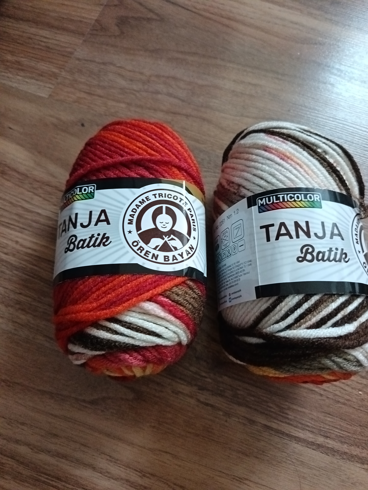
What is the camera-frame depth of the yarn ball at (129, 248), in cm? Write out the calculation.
Edge pixels: (138, 119), (124, 378)
Physical span parallel to the image plane ≈ 16.3 cm
Span in the image = √((138 − 124)² + (378 − 119)²) = 259 px
Focal length ≈ 340 px
Distance from the camera = focal length × physical span / span in the image = 340 × 16.3 / 259 = 21.4 cm
